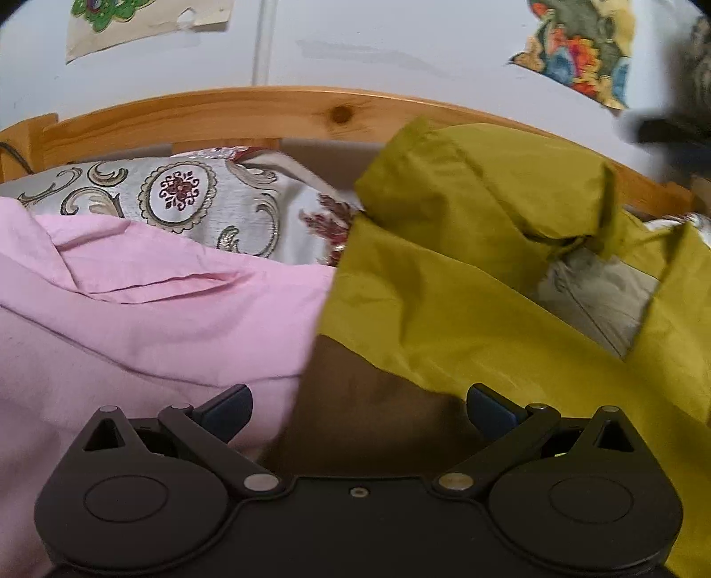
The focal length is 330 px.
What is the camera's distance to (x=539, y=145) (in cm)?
22.7

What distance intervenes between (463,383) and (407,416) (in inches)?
1.56

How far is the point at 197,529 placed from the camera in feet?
0.14

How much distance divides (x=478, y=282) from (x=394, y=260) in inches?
2.42

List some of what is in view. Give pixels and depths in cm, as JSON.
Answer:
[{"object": "large olive-yellow jacket", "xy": [467, 311], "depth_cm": 20.6}, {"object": "wooden bed rail", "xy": [267, 116], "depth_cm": 27.6}, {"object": "pink sheet", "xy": [133, 329], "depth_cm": 15.5}, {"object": "patterned pillow", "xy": [187, 200], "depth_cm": 22.9}]

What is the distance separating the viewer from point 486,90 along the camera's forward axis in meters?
0.33

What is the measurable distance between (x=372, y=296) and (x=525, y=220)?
0.405 ft

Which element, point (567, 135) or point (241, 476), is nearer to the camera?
point (241, 476)

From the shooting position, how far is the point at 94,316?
138mm

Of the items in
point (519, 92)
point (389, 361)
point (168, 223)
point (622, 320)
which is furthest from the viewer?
point (519, 92)

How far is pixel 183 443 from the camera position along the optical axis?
0.07 metres

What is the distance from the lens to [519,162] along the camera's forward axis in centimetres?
21.7

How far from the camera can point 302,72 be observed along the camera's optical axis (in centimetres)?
30.7

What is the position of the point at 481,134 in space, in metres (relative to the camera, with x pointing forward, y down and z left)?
(0.217, -0.131, -0.092)

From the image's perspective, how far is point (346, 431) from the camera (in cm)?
15.1

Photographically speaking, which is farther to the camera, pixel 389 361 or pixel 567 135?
pixel 567 135

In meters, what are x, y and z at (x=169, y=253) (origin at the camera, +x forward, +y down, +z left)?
(0.202, -0.037, 0.132)

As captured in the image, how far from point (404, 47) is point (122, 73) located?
349 millimetres
